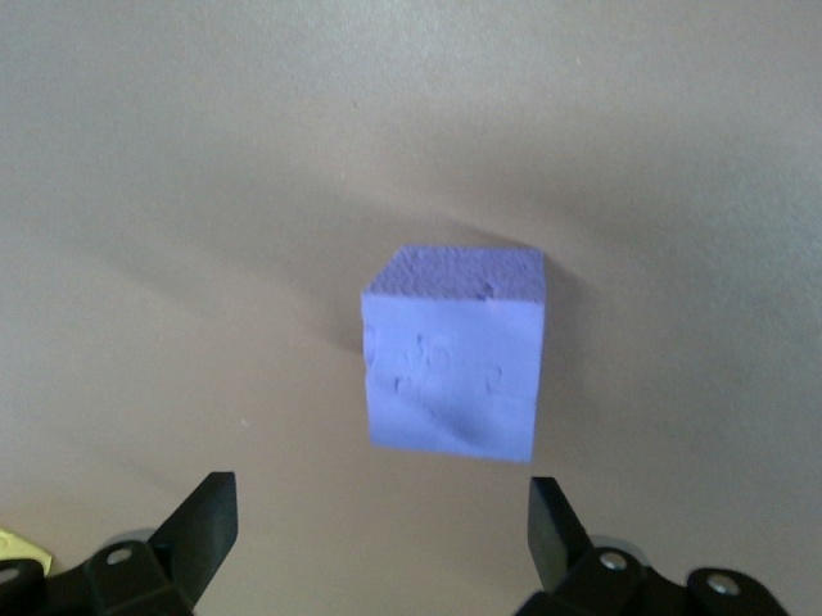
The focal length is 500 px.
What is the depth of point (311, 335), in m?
0.243
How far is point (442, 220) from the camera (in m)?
0.209
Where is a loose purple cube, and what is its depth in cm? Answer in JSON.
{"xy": [455, 354], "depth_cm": 16.4}
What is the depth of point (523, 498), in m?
0.254
